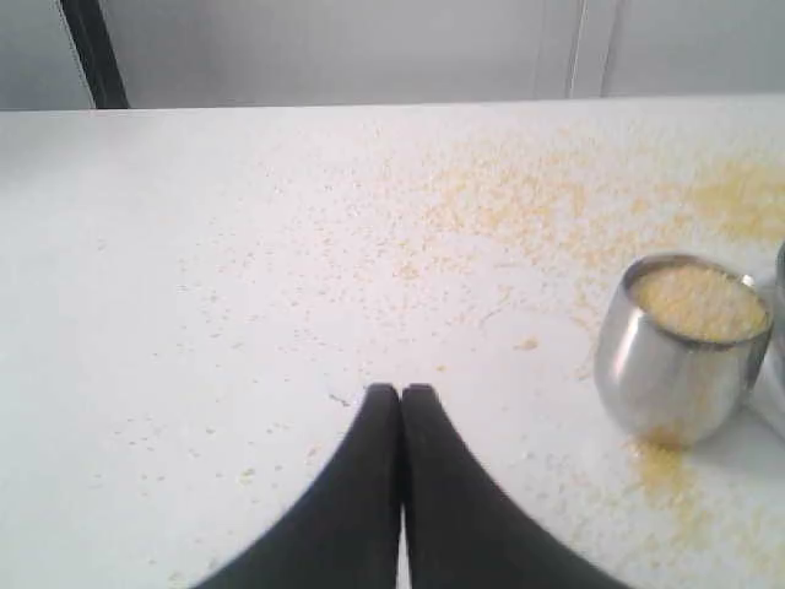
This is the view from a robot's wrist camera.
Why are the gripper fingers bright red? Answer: They aren't red; they're black.
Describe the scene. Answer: A shiny metal cup filled with yellowish grains stands on a white surface, with part of another metallic object at the right edge. More of the grains are scattered across the surface, most thickly on the right. Dark gripper fingers reach in from the bottom.
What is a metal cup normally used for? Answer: It is normally used to hold drinks or small amounts of food or ingredients.
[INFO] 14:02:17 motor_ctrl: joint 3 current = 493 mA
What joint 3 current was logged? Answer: 493 mA
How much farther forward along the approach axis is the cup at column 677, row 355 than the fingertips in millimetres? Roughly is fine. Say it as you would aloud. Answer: one hundred forty-six millimetres
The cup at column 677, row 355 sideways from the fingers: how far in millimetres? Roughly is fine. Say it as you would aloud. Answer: right one hundred twenty-nine millimetres
